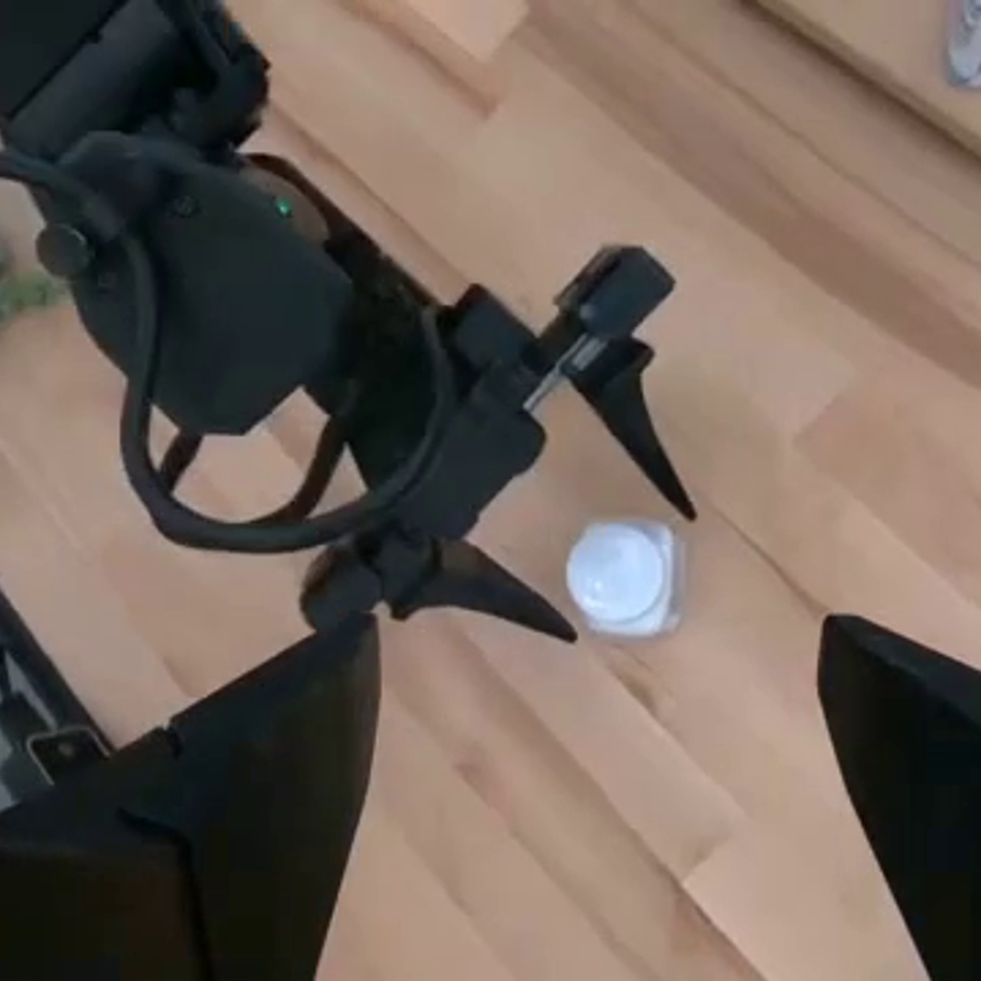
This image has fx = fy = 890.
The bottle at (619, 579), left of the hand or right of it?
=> right
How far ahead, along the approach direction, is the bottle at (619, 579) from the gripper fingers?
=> 8.7 in
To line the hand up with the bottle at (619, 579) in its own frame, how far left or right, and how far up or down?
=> right: 1.0 in, down: 3.9 in
